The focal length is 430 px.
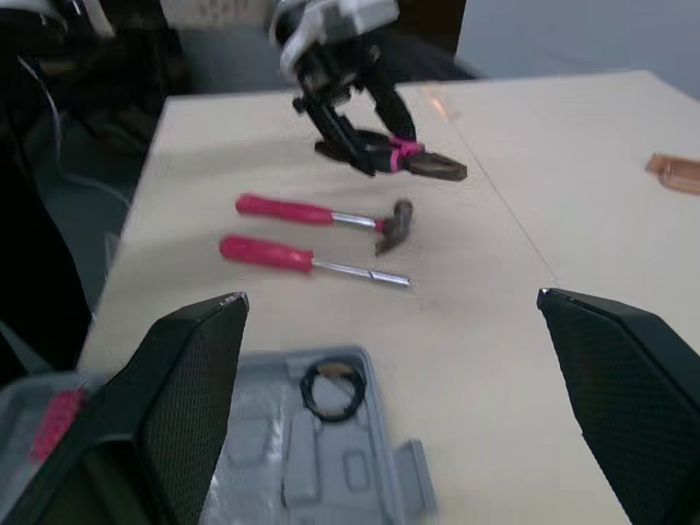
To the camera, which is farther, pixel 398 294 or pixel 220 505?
pixel 398 294

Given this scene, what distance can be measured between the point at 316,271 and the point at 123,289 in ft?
0.59

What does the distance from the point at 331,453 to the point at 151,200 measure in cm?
35.9

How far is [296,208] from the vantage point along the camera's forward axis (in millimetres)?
439

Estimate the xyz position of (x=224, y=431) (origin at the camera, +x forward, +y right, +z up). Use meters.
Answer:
(0.085, -0.025, -0.033)

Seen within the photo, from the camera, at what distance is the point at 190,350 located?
0.07m

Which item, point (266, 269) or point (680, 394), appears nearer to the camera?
point (680, 394)

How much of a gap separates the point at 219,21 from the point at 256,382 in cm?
25.9

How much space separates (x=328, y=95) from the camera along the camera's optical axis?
12.23 inches

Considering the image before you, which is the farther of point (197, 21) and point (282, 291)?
point (282, 291)

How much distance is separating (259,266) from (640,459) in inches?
14.71

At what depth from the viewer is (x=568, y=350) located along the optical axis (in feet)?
0.30

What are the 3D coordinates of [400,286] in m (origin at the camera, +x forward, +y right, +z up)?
(0.398, 0.046, -0.019)

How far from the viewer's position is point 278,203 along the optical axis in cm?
44.3

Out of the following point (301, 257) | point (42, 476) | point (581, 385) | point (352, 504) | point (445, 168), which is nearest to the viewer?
point (42, 476)

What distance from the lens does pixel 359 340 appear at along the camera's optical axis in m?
0.35

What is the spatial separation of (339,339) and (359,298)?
0.161ft

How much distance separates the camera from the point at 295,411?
29.4cm

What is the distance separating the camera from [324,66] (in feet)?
0.97

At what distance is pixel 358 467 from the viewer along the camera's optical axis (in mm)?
268

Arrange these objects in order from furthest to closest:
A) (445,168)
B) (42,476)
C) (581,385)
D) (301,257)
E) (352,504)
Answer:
1. (301,257)
2. (445,168)
3. (352,504)
4. (581,385)
5. (42,476)

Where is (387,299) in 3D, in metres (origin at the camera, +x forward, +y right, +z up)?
(0.387, 0.032, -0.030)
